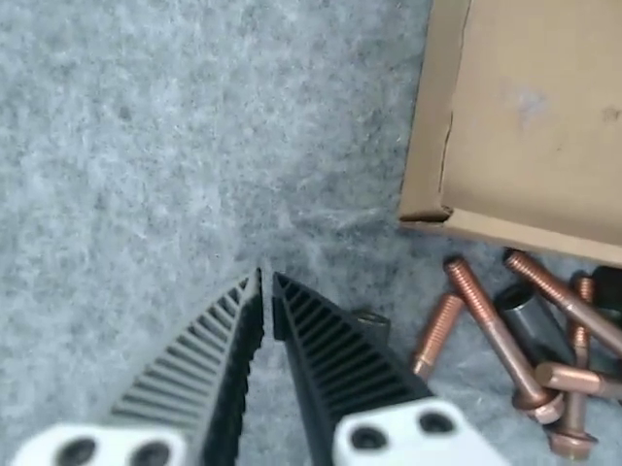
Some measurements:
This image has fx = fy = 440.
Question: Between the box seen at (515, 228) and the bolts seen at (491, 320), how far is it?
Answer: 5.1 centimetres

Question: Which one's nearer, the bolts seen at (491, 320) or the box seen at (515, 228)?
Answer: the box

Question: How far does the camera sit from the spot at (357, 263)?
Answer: 16.4 centimetres

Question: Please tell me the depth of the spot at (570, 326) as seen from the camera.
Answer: 17.1 centimetres

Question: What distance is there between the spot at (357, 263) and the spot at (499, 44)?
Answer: 10.0 centimetres

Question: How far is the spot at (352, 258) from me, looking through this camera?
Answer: 16.4 centimetres

